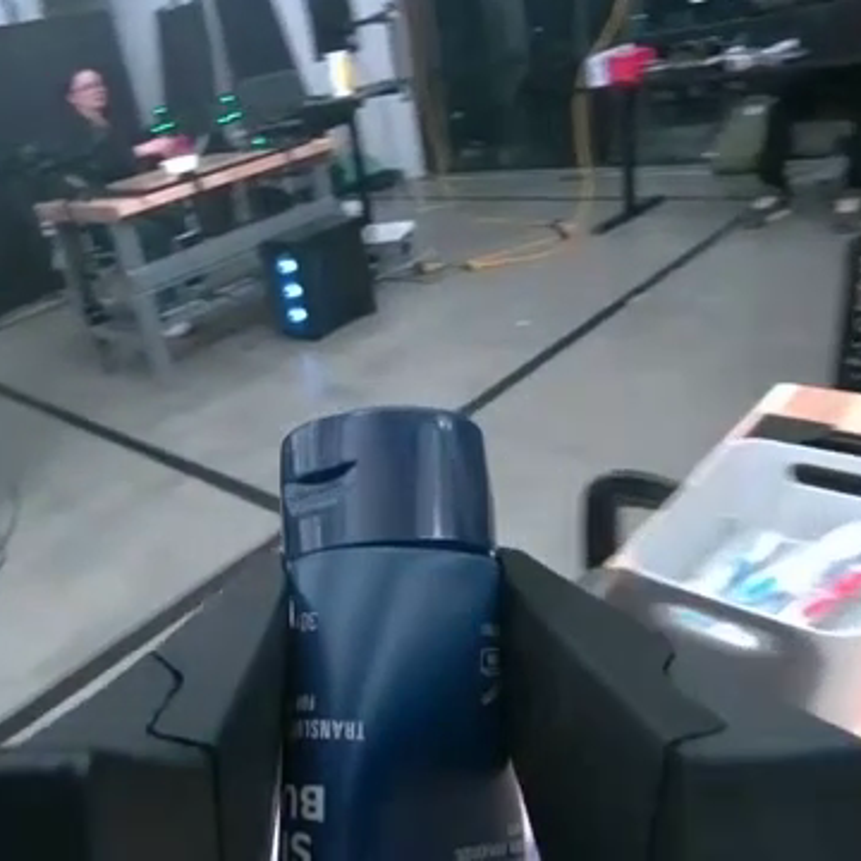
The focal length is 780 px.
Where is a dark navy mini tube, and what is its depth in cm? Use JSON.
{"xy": [400, 792], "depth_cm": 8.1}
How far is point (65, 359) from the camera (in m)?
4.27
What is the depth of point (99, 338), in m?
4.03
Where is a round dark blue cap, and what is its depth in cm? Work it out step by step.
Position in the image: (383, 467)
Edges: (283, 485), (486, 477)
Span in pixels = sqrt((486 - 283)^2 + (485 - 477)^2) = 203 px
Real span: about 2.5 cm
Distance from the camera = focal length * real span / span in pixels = 780 * 2.5 / 203 = 9.6 cm
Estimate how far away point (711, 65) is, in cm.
370.8
